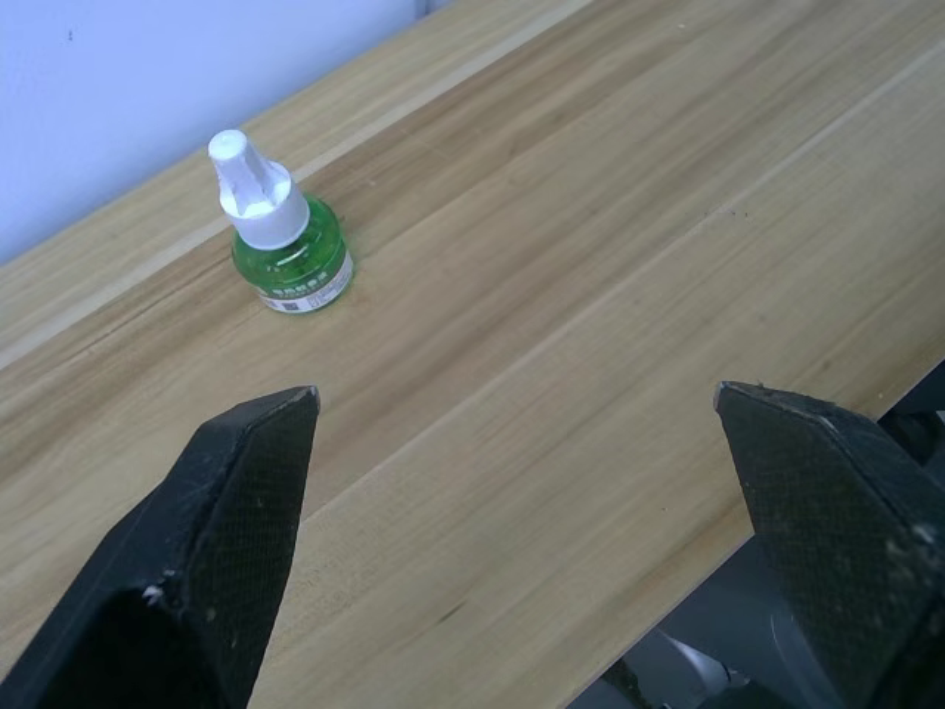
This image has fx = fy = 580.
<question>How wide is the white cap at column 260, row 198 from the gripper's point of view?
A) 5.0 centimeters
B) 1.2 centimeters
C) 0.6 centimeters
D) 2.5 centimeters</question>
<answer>D</answer>
